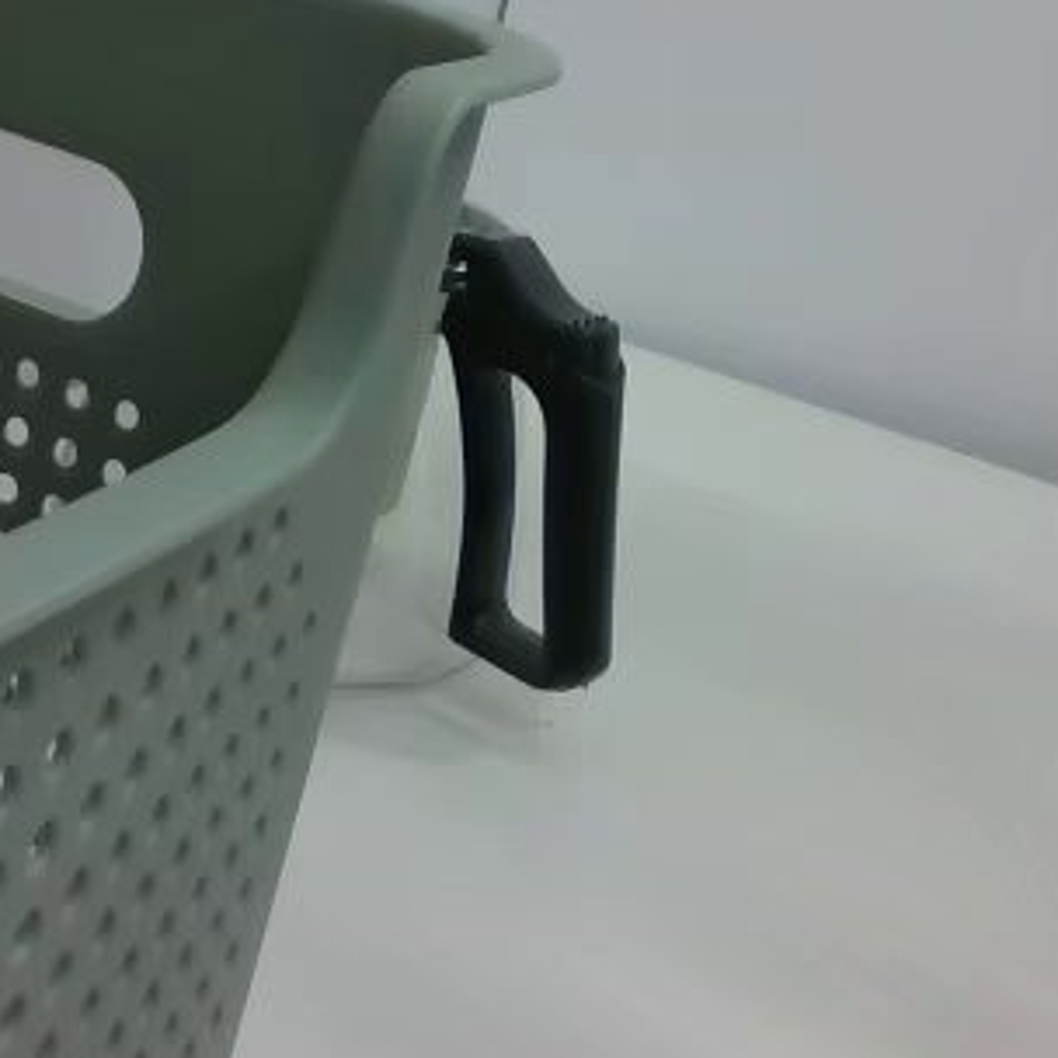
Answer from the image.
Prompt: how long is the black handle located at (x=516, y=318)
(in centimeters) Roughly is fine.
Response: 11 centimeters

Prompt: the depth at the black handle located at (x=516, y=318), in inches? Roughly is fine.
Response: 19 inches

